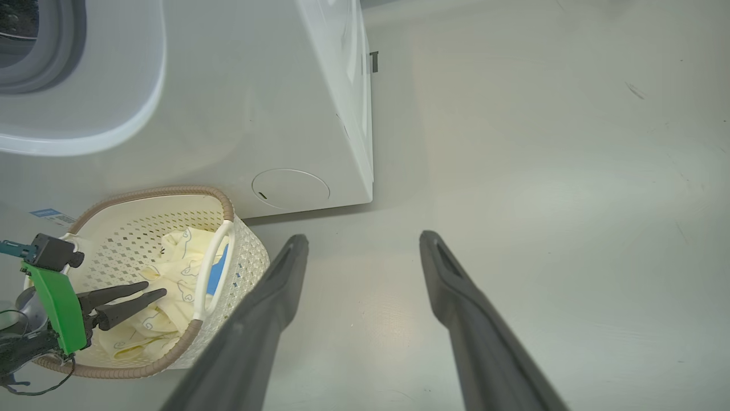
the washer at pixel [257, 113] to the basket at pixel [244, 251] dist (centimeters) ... 16.9
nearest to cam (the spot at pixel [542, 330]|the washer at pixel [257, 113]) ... washer at pixel [257, 113]
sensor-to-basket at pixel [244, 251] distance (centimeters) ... 35.0
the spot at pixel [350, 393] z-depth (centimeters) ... 33.9
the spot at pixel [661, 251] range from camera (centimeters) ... 33.9
